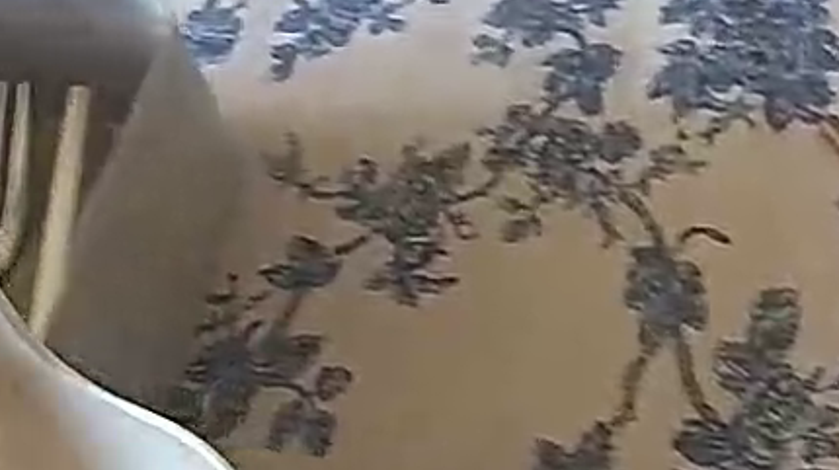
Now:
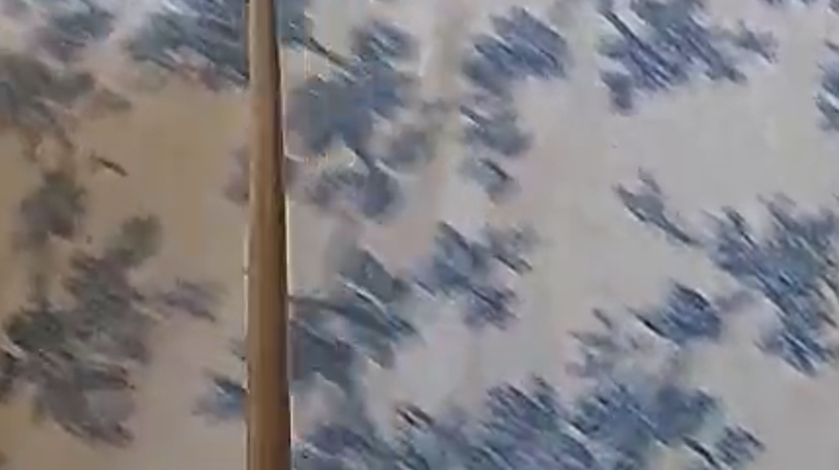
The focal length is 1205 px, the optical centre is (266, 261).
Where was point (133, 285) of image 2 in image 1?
[798, 373]
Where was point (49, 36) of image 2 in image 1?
[558, 82]
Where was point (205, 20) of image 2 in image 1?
[726, 47]
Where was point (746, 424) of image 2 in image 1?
out of view
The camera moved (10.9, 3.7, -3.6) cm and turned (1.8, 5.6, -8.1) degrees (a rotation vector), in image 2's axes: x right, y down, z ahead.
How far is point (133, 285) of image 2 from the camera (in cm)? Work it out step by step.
In image 1: (798, 373)
Lens distortion: too large to triangulate
Depth ≈ 26.9 cm
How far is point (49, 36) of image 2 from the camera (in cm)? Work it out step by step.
In image 1: (558, 82)
Lens distortion: small
Corrected for the turn = (558, 82) rotated by (-1.8, -5.6, 8.1) degrees = (454, 157)
Disparity in x = 454 - 49 = 405 px
Pixels from centre = 454 - 266 = 188 px
Depth = (focal length × move right - pixels from centre × move ahead) / disparity = (1205 × 10.9 - 188 × (-3.6)) / 405 = (13134.5 - (-676.8)) / 405 = 13811.3 / 405 = 34.1 cm
